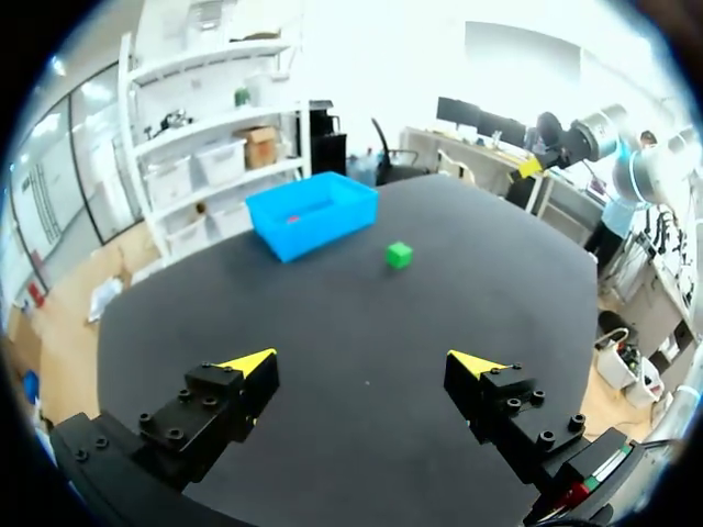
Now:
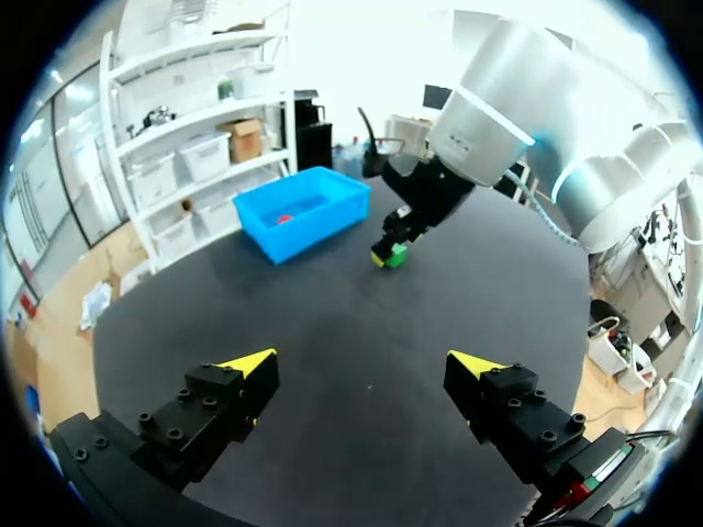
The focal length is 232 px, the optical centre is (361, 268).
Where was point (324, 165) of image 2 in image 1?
[336, 171]
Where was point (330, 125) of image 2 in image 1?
[344, 136]
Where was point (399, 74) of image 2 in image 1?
[412, 85]
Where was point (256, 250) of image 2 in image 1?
[265, 249]
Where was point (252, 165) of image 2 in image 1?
[266, 172]
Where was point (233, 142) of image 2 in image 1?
[248, 148]
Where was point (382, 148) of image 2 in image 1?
[396, 160]
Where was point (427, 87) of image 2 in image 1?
[441, 99]
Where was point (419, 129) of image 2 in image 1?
[432, 141]
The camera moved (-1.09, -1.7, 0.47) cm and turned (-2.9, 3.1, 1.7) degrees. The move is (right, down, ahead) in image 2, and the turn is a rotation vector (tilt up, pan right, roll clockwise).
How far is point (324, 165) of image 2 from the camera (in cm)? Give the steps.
In image 1: (336, 171)
Lens distortion: too large to triangulate
Depth by eye ≈ 178.0 cm
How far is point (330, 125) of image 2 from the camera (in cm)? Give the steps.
In image 1: (344, 136)
Lens distortion: too large to triangulate
Depth by eye ≈ 156.8 cm
